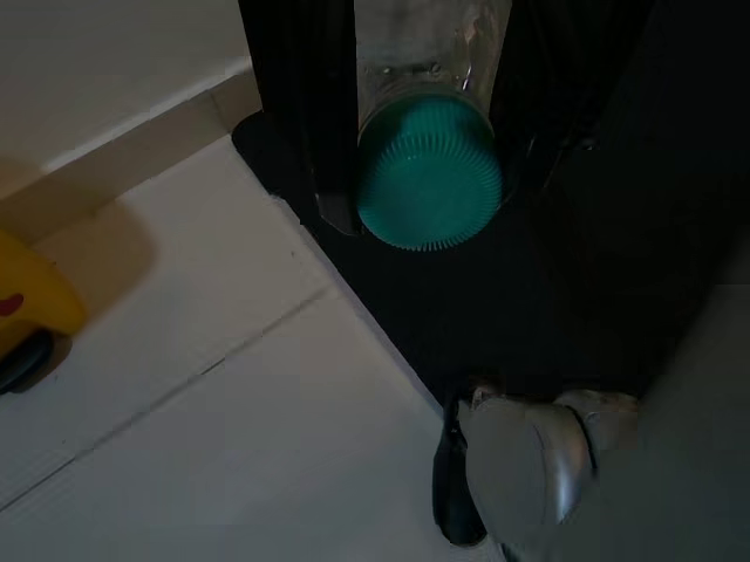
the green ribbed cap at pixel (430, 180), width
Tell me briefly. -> Just about 2.5 cm.
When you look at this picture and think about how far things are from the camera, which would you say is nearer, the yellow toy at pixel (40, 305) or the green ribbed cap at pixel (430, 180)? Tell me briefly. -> That's the green ribbed cap.
